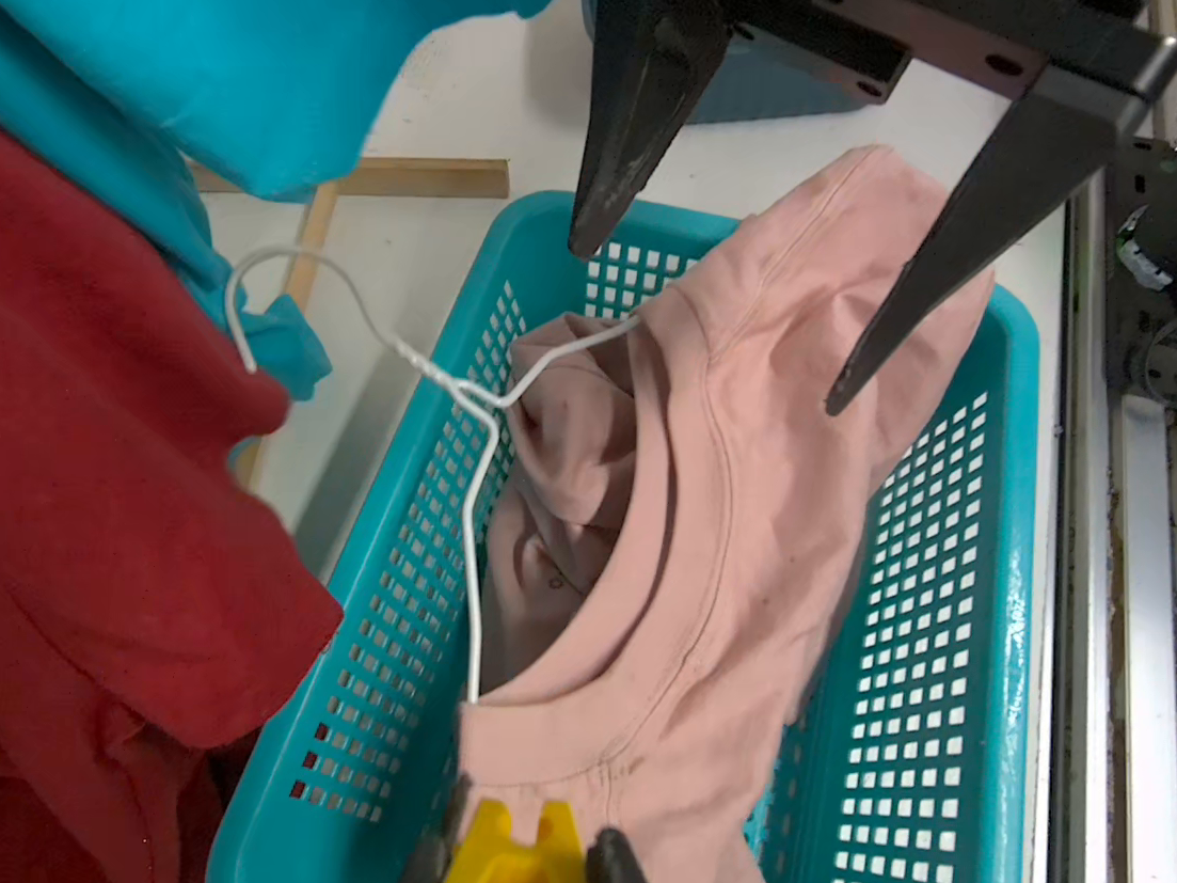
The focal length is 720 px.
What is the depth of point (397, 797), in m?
0.352
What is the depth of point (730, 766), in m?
0.254
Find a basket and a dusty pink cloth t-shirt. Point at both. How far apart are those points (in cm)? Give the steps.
Basket: at (908, 737), depth ≈ 29.7 cm
Dusty pink cloth t-shirt: at (695, 487), depth ≈ 27.6 cm
Gap in the image plane ≈ 13.5 cm
Depth gap = 29.7 - 27.6 = 2.1 cm
Straight-line distance = √(gap in the image plane² + depth gap²) = √(13.5² + 2.1²) = 13.7 cm
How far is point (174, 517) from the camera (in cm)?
18.8
